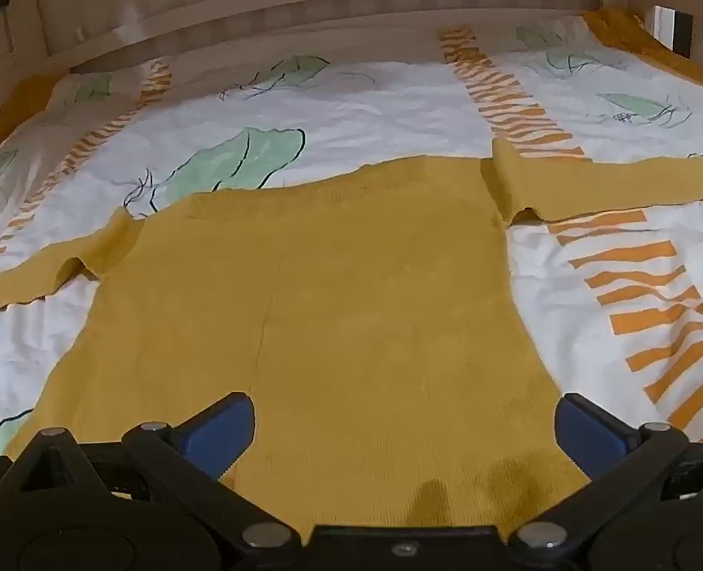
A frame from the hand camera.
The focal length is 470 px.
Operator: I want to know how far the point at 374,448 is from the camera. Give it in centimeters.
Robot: The depth is 22.6 centimeters.
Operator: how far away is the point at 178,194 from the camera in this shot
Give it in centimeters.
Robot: Its depth is about 57.7 centimeters.
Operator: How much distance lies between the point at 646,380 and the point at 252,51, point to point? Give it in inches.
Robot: About 46.9 inches, straight-line.
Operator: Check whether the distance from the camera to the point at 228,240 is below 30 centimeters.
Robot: no
